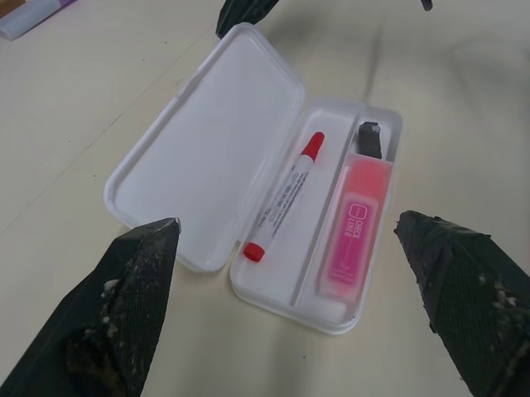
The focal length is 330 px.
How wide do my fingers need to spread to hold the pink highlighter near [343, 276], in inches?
I'd say 1.2 in.

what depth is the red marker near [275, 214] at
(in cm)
Somewhere near 23.8 cm.

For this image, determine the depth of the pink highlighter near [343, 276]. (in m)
Somewhere near 0.212 m.

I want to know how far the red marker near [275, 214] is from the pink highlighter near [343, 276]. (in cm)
Around 6.4 cm, point to point.

